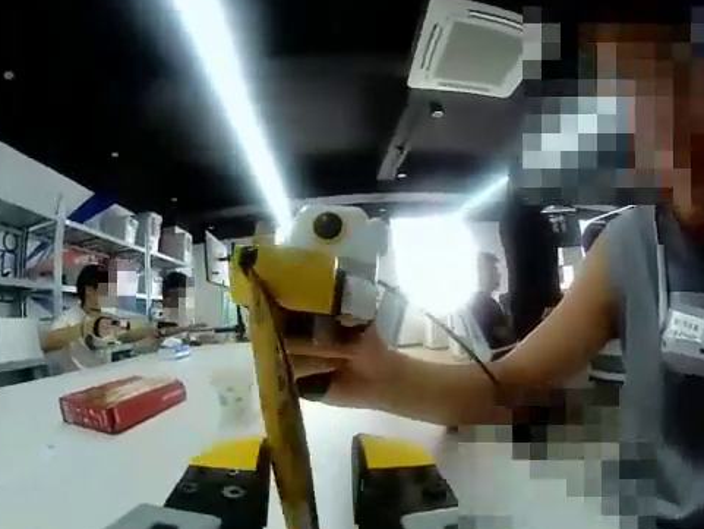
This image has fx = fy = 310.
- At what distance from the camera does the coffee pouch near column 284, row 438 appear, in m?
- 0.096 m
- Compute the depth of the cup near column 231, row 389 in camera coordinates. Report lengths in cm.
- 44.6 cm
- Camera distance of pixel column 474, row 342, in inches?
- 76.0 in
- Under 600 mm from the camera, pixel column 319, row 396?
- Yes
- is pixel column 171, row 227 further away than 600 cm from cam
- No
